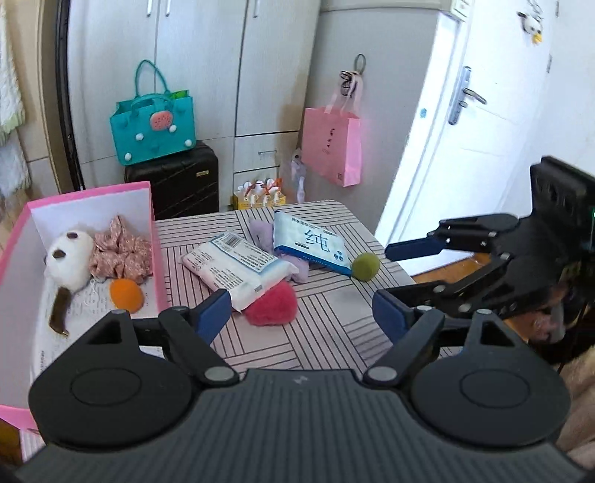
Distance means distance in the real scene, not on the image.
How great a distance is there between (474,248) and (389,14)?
911mm

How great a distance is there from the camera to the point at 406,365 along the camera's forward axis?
0.204 feet

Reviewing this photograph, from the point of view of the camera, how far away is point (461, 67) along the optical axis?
0.672 metres

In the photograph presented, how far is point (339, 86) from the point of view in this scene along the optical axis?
0.963 metres

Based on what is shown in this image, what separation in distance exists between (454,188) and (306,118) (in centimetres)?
70.1

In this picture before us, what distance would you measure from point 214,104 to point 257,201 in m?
0.501

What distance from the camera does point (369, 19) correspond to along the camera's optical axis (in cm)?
79.0

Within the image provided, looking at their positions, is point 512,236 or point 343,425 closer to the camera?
point 343,425

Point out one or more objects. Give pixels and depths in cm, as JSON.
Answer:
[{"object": "white door", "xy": [465, 129], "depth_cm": 85.4}, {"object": "blue tissue pack", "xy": [312, 241], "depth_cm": 40.2}, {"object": "panda plush", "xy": [71, 260], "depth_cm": 26.1}, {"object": "floral scrunchie", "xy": [123, 252], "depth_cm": 31.9}, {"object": "fluffy pink heart", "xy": [272, 302], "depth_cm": 30.8}, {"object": "white tissue pack", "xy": [238, 266], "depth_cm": 34.1}]

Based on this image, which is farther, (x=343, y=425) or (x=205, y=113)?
(x=205, y=113)

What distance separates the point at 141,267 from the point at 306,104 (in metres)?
1.184

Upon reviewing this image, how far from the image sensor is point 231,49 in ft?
3.010

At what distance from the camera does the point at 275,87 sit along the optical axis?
113.0cm

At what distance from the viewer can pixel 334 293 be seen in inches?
14.89

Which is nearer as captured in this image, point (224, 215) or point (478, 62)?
point (224, 215)

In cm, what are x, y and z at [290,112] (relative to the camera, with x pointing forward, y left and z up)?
(125.2, 4.4, 56.0)

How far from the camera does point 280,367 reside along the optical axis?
278 millimetres

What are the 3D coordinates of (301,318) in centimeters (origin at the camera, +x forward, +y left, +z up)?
(33.7, -0.2, -11.2)
